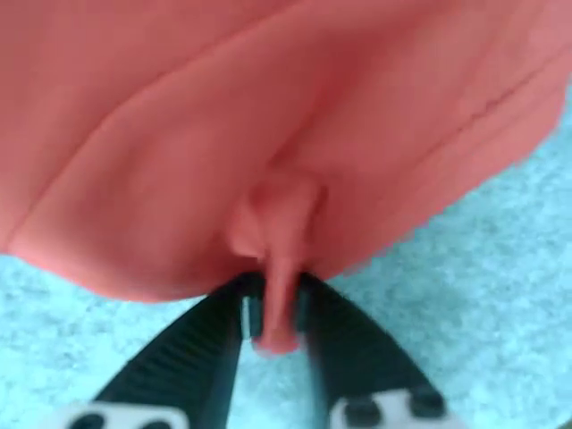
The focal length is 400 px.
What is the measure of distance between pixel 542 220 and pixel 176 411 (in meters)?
0.11

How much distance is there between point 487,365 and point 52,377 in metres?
0.15

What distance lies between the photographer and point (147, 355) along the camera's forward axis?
0.09 meters

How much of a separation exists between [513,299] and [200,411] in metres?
0.11

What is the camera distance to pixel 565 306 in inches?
5.44

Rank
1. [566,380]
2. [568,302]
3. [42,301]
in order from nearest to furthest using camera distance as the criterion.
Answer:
[42,301] → [568,302] → [566,380]

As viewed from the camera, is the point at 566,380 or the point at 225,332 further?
the point at 566,380

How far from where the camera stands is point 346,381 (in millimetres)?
86

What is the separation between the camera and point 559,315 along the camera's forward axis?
0.463 ft

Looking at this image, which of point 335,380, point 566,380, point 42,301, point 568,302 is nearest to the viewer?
point 335,380

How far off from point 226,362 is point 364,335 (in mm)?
34

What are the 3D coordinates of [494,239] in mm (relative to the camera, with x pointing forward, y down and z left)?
(120, 7, -62)

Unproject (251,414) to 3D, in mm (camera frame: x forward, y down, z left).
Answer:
(157, 77, 13)

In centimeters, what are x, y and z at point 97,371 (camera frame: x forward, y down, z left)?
(13.6, 5.2, 6.3)

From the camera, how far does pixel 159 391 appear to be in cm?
8.3

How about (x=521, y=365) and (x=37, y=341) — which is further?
(x=521, y=365)

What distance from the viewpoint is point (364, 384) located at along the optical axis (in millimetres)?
84

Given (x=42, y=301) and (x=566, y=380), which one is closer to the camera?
(x=42, y=301)

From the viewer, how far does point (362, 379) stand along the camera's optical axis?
3.38 inches

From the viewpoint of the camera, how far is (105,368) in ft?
0.44

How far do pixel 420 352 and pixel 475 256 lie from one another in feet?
0.14

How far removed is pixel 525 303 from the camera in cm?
13.6
